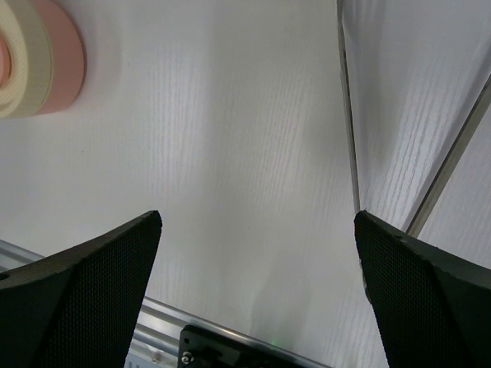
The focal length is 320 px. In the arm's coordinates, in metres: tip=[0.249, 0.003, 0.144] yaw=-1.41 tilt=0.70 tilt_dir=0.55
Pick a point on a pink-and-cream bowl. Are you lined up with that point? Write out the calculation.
Pink-and-cream bowl: pixel (41, 44)
Spot straight below the gripper: (304, 162)
Error right in the picture ≈ -0.215 m
Error up in the picture ≈ 0.095 m
Picture right, in the arm's axes = (cos(yaw), sin(yaw)) = (cos(-1.41), sin(-1.41)) = (0.160, -0.987)
Picture up, in the arm's axes = (-sin(yaw), cos(yaw)) = (0.987, 0.160)
Move = error right × picture right + error up × picture up = -0.215 × (0.160, -0.987) + 0.095 × (0.987, 0.160) = (0.059, 0.227) m
Target = tip + move = (0.249, 0.003) + (0.059, 0.227) = (0.308, 0.230) m
Length of the move = √(0.059² + 0.227²) = 0.235 m
Lined up (within 0.02 m)? 0.235 ≥ 0.02, so no
